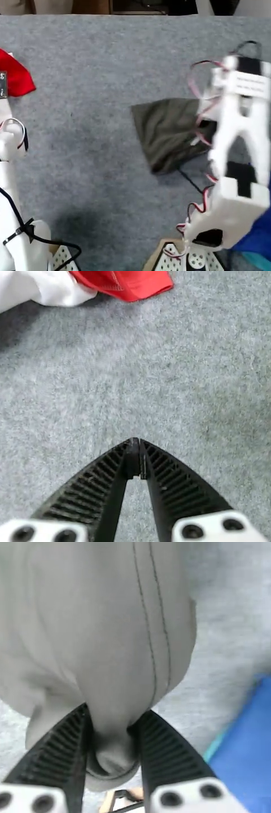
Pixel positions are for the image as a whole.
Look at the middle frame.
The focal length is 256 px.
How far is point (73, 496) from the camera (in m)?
0.090
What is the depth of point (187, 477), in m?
0.101
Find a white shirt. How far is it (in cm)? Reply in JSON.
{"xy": [14, 288], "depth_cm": 21.2}
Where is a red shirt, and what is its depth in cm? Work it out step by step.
Pixel: (125, 280)
Edges: (86, 286), (173, 286)
Size in pixels = 173 − 86 = 87 px
True size ≈ 7.9 cm
Depth = focal length × true size ÷ size in pixels = 256 × 7.9 ÷ 87 = 23.2 cm
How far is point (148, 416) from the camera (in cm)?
23.1
